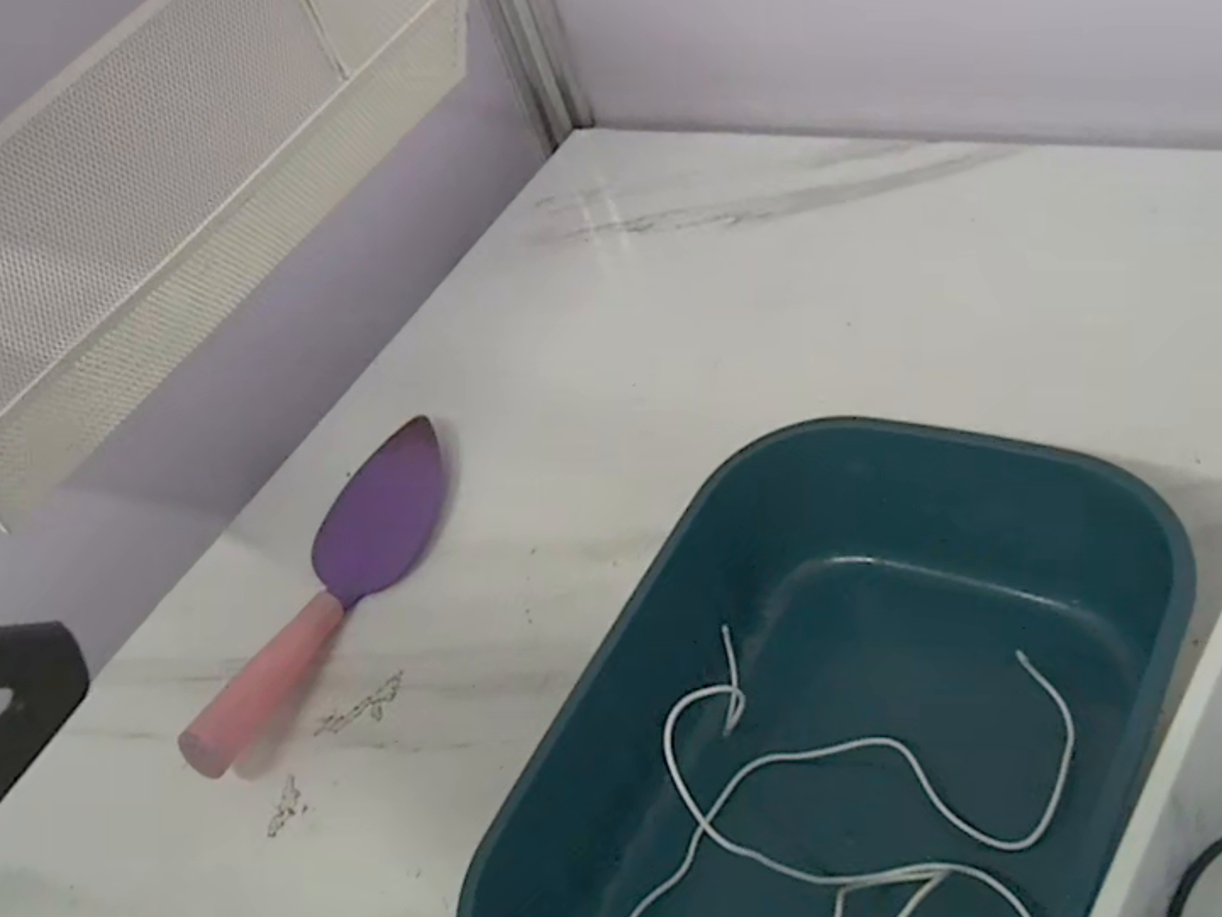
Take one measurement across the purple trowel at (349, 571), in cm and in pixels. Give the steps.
Actual size ≈ 19.8 cm
Edge pixels: (214, 775), (438, 439)
Size in pixels = √((438 - 214)² + (775 - 439)²) = 404 px
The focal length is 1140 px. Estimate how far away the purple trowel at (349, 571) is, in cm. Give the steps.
Distance from the camera = focal length · actual size / size in pixels = 1140 · 19.8 / 404 = 55.9 cm
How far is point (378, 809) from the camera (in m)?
0.483
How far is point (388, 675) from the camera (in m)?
0.532
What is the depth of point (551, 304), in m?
0.672
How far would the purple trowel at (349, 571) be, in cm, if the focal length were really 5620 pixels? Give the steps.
Distance from the camera = focal length · actual size / size in pixels = 5620 · 19.8 / 404 = 275.4 cm
